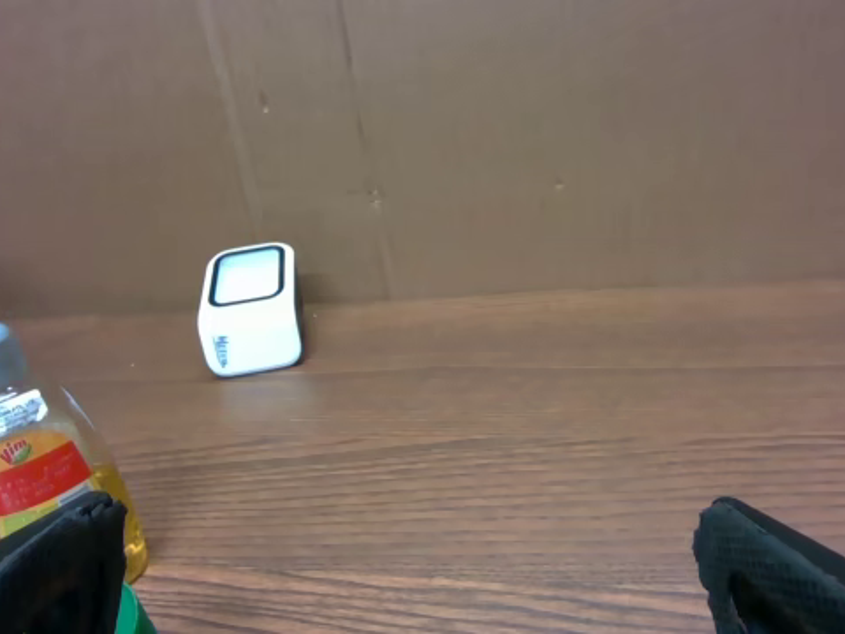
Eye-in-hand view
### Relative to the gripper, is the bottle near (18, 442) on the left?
yes

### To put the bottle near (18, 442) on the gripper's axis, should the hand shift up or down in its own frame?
down

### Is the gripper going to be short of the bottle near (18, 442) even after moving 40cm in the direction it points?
no

